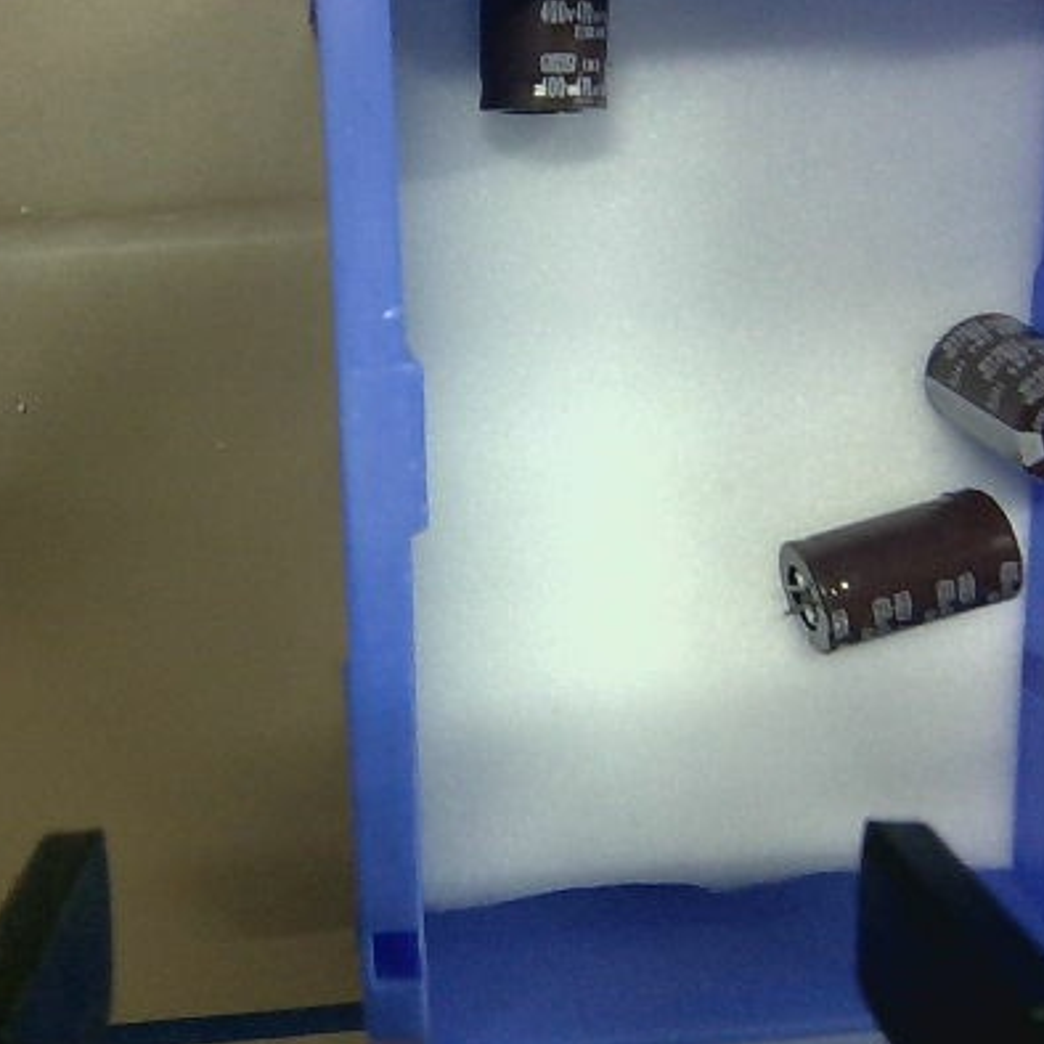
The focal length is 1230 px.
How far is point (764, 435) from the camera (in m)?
0.32
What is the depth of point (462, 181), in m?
0.31
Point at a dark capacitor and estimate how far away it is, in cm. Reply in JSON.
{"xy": [944, 557], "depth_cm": 30.0}
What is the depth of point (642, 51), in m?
0.30
